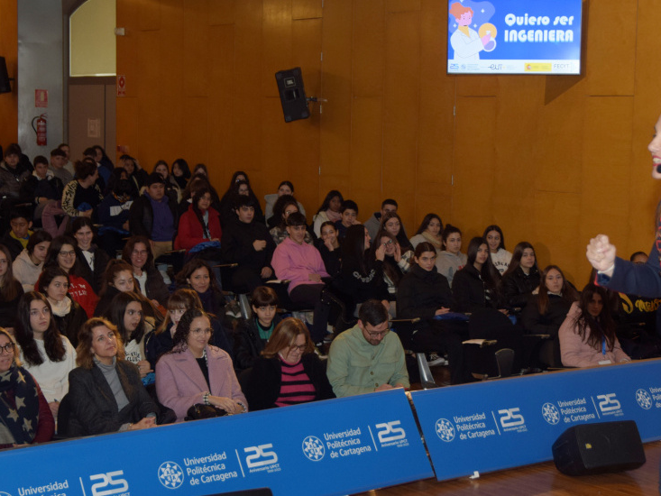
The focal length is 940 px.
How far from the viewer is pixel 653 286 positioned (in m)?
2.11

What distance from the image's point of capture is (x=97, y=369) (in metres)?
4.50

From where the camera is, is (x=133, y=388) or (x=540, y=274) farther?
(x=540, y=274)

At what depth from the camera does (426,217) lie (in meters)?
9.10

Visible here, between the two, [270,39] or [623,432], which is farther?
[270,39]

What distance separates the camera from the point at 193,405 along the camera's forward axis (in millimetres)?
4652

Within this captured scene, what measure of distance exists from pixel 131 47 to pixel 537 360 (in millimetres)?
9530

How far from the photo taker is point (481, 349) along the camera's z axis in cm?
607

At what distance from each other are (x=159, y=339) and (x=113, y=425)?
1237 millimetres

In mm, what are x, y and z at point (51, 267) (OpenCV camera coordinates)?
(-1765, 123, 6023)

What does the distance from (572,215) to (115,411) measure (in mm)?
5450

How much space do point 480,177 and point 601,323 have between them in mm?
3668

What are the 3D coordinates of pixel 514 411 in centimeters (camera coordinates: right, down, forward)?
(82, 73, 412)

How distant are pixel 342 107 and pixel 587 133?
3.38 meters

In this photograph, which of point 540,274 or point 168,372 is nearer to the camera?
point 168,372

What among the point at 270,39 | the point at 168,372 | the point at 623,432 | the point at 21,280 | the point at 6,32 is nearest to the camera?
the point at 623,432

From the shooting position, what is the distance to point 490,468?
3993 mm

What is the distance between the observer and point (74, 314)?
235 inches

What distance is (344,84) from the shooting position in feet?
35.7

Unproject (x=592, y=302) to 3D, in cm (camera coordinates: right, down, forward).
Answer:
(172, 36, 607)

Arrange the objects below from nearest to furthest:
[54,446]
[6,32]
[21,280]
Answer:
[54,446] → [21,280] → [6,32]

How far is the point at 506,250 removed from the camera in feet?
29.2

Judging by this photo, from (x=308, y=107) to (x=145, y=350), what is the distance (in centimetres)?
617
